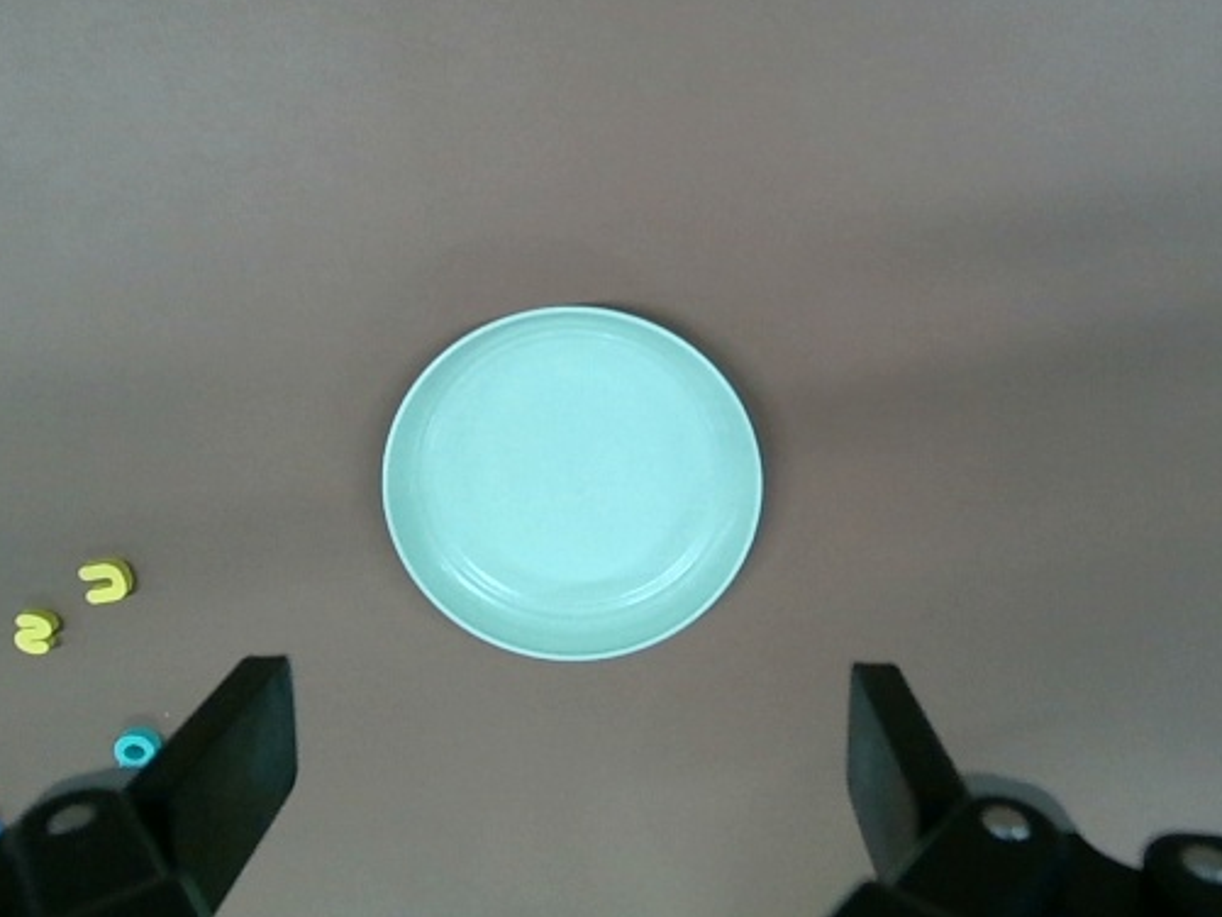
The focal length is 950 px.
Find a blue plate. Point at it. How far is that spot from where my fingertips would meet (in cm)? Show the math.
Where the fingertips would meet: pixel (580, 684), depth ≈ 16.4 cm
Blue plate: pixel (574, 459), depth ≈ 51.2 cm
Ahead = object depth - fingertip depth = 51.2 - 16.4 = 34.8 cm
Right of the fingertips ≈ -2.6 cm
Down from the fingertips ≈ 0.5 cm
Straight-line distance = sqrt(ahead^2 + right^2 + down^2) = sqrt(34.8^2 + (-2.6)^2 + 0.5^2) = 34.9 cm
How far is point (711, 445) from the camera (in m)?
0.505
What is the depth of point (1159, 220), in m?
0.487
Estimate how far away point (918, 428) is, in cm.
51.2
